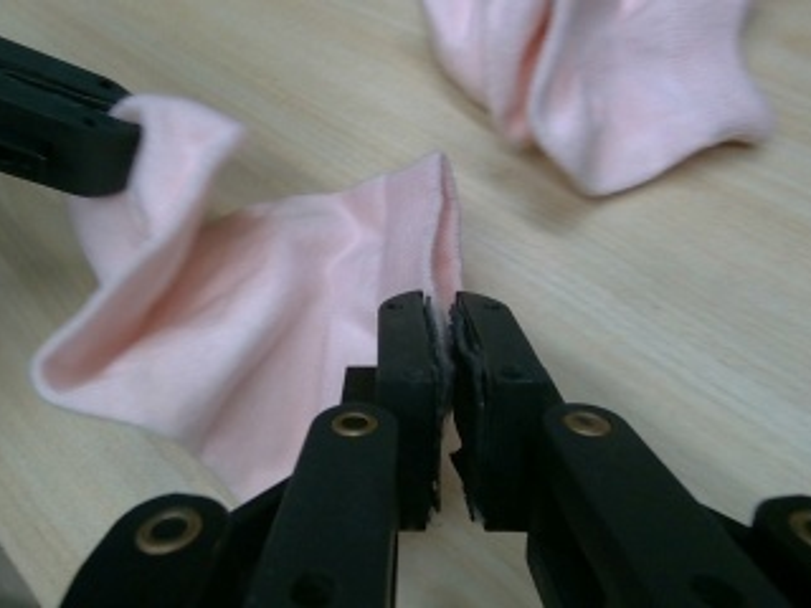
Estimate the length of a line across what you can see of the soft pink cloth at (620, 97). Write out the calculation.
Physical span ≈ 7.6 cm
Opposite edges: (472, 97), (761, 97)
Span in the image = 761 − 472 = 289 px
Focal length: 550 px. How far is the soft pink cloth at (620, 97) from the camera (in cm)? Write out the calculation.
Depth = focal length × physical span ÷ span in the image = 550 × 7.6 ÷ 289 = 14.5 cm
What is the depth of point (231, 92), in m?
0.194
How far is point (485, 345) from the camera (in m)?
0.082
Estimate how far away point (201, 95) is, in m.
0.196
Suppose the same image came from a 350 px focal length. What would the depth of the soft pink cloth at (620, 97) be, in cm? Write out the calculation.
Depth = focal length × physical span ÷ span in the image = 350 × 7.6 ÷ 289 = 9.2 cm
